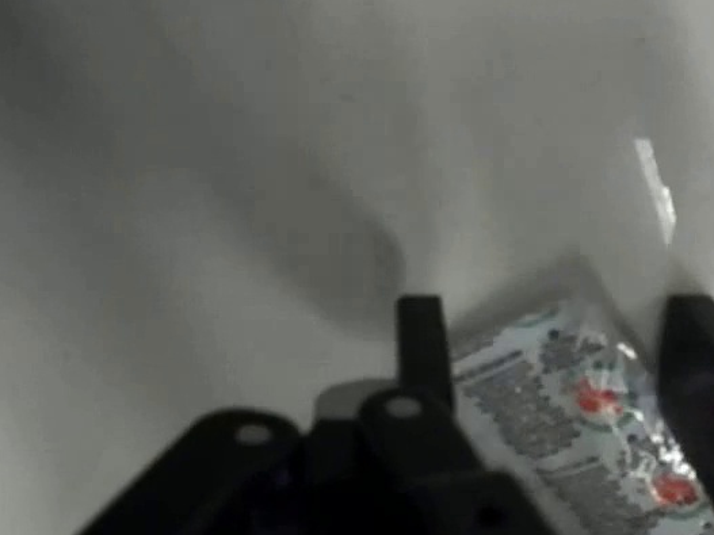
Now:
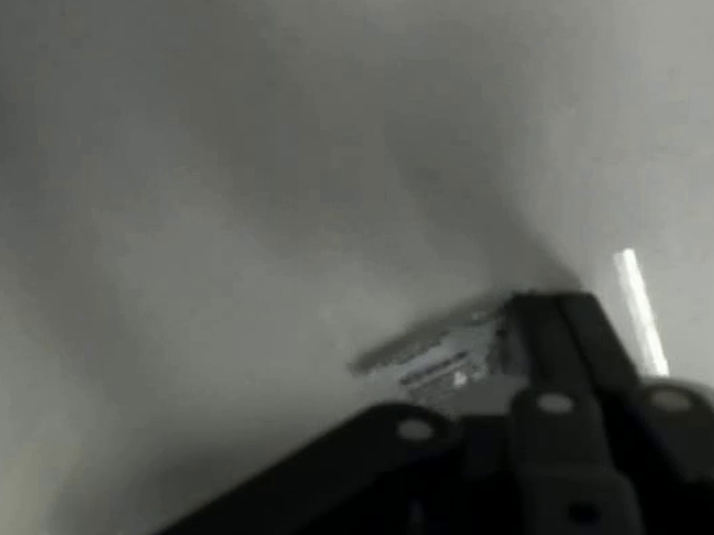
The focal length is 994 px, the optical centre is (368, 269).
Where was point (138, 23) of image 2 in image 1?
[202, 75]
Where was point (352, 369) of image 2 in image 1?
hidden
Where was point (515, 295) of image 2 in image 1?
moved
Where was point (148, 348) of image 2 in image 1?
[209, 381]
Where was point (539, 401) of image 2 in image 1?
on the gripper
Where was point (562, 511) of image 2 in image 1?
on the gripper
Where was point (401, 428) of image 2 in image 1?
on the gripper
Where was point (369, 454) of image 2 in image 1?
on the gripper
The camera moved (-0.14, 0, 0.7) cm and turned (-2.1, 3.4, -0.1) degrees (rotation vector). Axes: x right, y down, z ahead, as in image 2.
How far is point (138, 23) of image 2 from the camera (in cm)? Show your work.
Match in image 1: (202, 75)
Lens distortion: small
Without the rotation = (202, 75) rotated by (2.1, -3.4, 0.1) degrees = (139, 34)
Shift in y = 34 - 23 = 11 px
Pixels from centre = 34 - 269 = -235 px
Depth = (focal length * move down - pixels from centre * move ahead) / shift = (994 * 0 - (-235) * 0.7) / 11 = (0 - (-164.5)) / 11 = 164.5 / 11 = 15.0 cm
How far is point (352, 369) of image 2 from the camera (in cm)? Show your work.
Match in image 1: hidden, so can't triangulate
Depth ≈ 18.4 cm
